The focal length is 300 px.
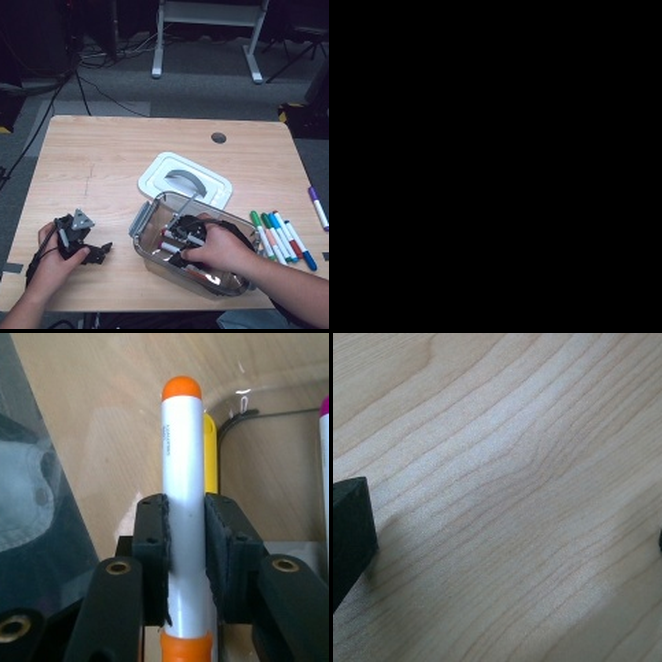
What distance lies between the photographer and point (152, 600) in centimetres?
7.6

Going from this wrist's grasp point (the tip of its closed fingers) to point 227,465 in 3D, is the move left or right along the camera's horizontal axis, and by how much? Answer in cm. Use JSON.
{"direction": "right", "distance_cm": 2.4}

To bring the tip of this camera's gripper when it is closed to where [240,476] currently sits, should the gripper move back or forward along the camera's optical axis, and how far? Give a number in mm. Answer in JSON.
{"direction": "forward", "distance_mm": 33}

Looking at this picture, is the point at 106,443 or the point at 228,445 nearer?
the point at 228,445

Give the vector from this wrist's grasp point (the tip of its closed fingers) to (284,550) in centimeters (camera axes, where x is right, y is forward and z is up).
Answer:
(4.8, 2.5, -1.8)

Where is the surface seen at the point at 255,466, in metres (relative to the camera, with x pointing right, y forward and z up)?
(0.044, 0.144, 0.015)

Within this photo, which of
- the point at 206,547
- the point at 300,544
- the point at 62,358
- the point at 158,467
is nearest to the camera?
the point at 206,547

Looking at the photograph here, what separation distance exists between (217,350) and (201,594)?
123 mm

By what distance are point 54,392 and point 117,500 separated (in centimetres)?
8.7

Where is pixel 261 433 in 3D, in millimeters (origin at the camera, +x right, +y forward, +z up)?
(46, 143, 31)

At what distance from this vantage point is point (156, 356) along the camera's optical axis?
0.17 meters

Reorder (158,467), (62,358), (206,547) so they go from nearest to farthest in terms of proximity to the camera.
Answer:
1. (206,547)
2. (158,467)
3. (62,358)

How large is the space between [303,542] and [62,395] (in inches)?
6.51

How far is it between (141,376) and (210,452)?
0.07m

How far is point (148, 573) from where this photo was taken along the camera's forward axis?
0.245 ft

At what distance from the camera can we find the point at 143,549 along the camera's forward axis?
7.4 cm

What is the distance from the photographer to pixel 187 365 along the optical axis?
15.9cm

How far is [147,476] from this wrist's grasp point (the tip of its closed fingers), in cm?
5.9

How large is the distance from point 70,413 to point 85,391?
1.7 centimetres

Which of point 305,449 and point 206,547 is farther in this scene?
point 305,449

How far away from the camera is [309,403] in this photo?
0.14m

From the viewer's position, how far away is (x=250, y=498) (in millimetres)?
144

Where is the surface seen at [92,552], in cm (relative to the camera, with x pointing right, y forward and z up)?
(-4.4, 18.0, -3.4)

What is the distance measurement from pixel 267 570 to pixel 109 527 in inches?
4.74

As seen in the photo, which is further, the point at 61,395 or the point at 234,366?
the point at 61,395

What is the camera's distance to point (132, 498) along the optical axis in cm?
17.0

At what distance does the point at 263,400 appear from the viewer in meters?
0.14
